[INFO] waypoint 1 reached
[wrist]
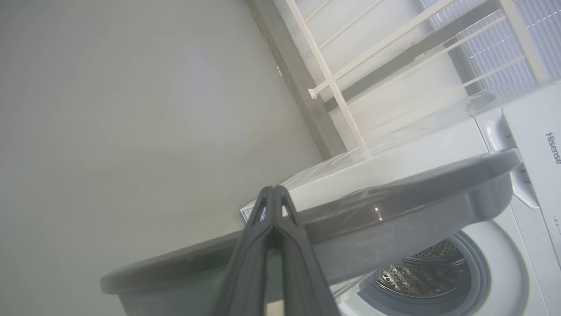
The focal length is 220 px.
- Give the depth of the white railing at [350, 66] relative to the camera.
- 39.5 inches.
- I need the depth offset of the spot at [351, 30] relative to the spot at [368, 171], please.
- 22.5 inches.
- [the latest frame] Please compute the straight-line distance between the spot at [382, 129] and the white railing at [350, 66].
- 13.8 inches.
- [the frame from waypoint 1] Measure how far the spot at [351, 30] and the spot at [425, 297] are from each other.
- 42.3 inches.
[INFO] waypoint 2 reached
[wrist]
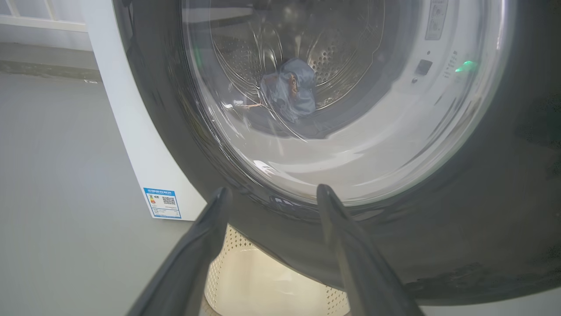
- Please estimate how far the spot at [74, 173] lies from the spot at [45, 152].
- 5.9 inches.
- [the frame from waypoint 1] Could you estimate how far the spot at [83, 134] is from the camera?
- 20.6 inches.
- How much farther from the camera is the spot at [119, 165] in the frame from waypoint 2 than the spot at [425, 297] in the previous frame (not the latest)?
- 4.7 inches.
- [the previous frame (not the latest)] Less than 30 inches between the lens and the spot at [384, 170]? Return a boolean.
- True
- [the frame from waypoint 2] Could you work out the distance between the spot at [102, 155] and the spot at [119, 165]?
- 3.2 inches.
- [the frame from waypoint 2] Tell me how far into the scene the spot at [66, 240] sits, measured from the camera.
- 18.0 inches.
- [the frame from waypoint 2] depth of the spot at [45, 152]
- 24.6 inches.
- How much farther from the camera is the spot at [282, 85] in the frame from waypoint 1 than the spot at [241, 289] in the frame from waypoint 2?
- 29.9 inches.
